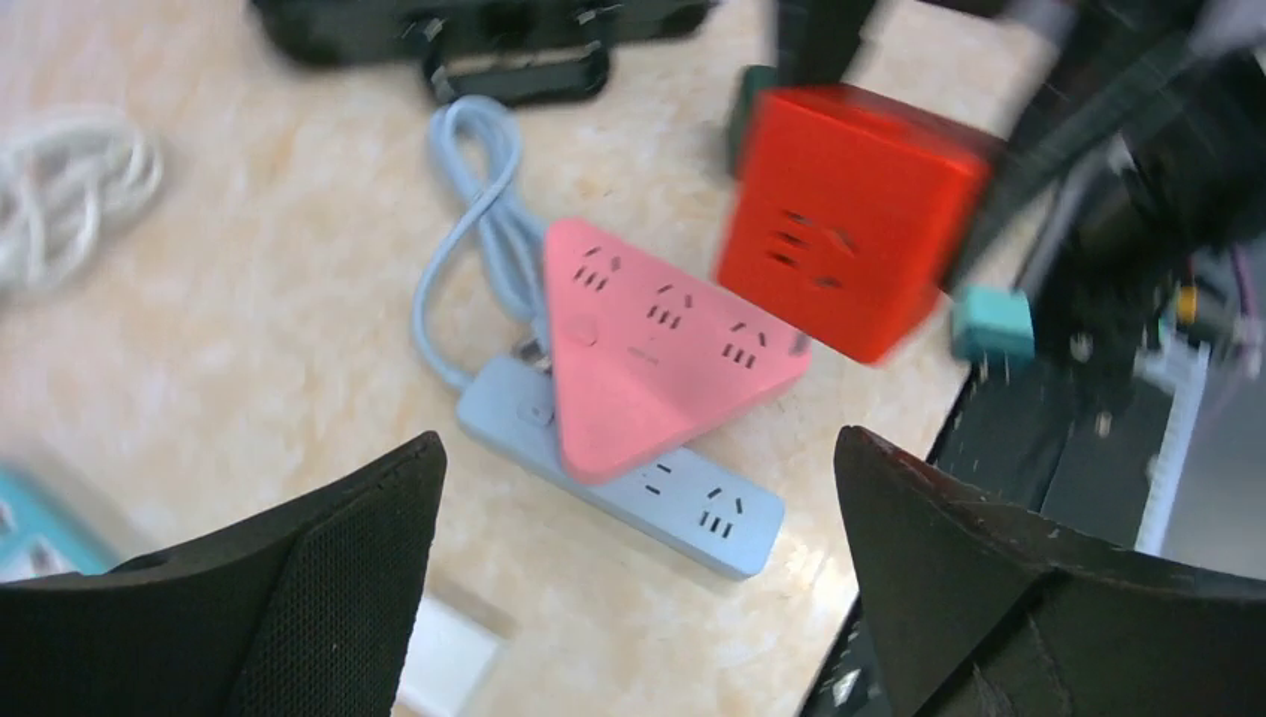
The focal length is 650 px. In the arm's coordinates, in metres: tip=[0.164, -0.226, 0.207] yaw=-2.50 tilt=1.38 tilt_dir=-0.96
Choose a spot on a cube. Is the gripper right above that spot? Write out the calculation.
Cube: at (850, 215)
Going straight down, the gripper lands at: (593, 589)
Offset right in the image ≈ 0.051 m
Offset up in the image ≈ 0.058 m
Image right, in the arm's axes = (cos(yaw), sin(yaw)) = (cos(-2.50), sin(-2.50)) = (-0.801, -0.598)
Image up, in the arm's axes = (-sin(yaw), cos(yaw)) = (0.598, -0.801)
Move = offset right × image right + offset up × image up = 0.051 × (-0.801, -0.598) + 0.058 × (0.598, -0.801) = (-0.006, -0.077) m
Goal = tip + move = (0.164, -0.226) + (-0.006, -0.077) = (0.158, -0.303) m
Distance to move = √((-0.006)² + (-0.077)²) = 0.077 m
Lined up (within 0.02 m)? 0.077 ≥ 0.02, so no
